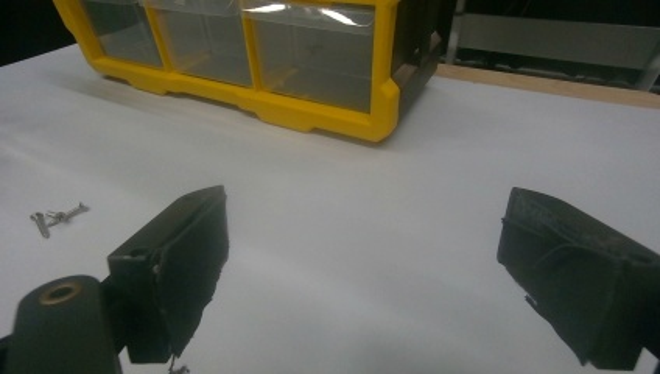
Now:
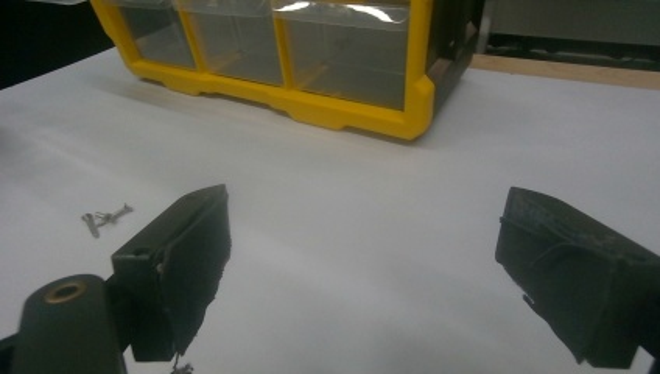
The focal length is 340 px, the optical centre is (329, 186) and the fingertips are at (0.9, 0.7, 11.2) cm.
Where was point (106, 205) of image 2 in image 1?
[59, 204]
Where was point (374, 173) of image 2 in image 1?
[341, 174]
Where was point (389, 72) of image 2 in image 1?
[358, 77]
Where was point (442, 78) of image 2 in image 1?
[408, 83]
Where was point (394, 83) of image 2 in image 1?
[363, 87]
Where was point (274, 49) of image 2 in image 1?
[243, 49]
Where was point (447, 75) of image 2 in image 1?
[412, 80]
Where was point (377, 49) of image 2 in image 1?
[348, 55]
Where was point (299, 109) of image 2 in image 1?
[268, 111]
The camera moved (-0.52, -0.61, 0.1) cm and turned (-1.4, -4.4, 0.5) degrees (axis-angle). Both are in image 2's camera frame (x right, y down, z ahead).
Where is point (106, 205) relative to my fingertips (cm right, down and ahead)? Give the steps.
In image 1: (59, 204)
Lens distortion: small
Without the rotation = (59, 204) rotated by (1.4, 4.4, -0.5) degrees = (100, 197)
Disparity in y = 197 − 205 = -8 px, too small to triangulate
Depth by eye ≈ 25.9 cm
Right of the camera ≈ -17.2 cm
Down from the camera ≈ 1.4 cm
From the fingertips = (right, down, depth) − fingertips = (-17.2, 1.4, 25.9) − (0.9, 0.7, 11.2) = (-18.1, 0.7, 14.7) cm
Would the fingertips close on that exact spot? no
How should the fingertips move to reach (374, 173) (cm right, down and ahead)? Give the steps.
In image 1: (341, 174)
Lens distortion: small
Without the rotation = (341, 174) rotated by (1.4, 4.4, -0.5) degrees = (367, 165)
Disparity in y = 165 − 173 = -8 px, too small to triangulate
Depth by eye ≈ 25.5 cm
Right of the camera = (x − centre x) × depth ÷ focal length = (374 − 329) × 25.5 ÷ 340 = 3.4 cm
Down from the camera = (y − centre y) × depth ÷ focal length = (173 − 186) × 25.5 ÷ 340 = -1.0 cm
From the fingertips = (right, down, depth) − fingertips = (3.4, -1.0, 25.5) − (0.9, 0.7, 11.2) = (2.5, -1.7, 14.3) cm
Would the fingertips close on that exact spot? no
